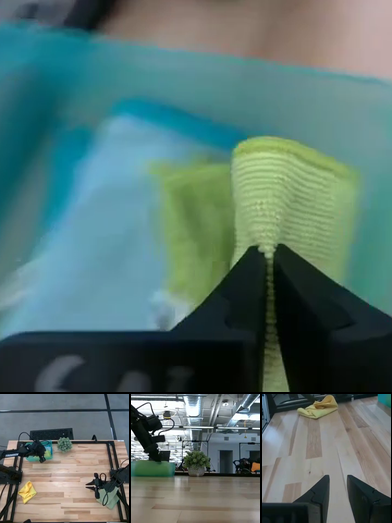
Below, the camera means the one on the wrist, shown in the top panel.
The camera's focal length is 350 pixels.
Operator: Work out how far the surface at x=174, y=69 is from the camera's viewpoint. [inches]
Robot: The surface at x=174, y=69 sits about 8.2 inches away.
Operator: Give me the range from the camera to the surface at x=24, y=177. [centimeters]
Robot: 21.5 centimeters.
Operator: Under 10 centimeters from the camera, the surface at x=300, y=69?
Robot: Nope
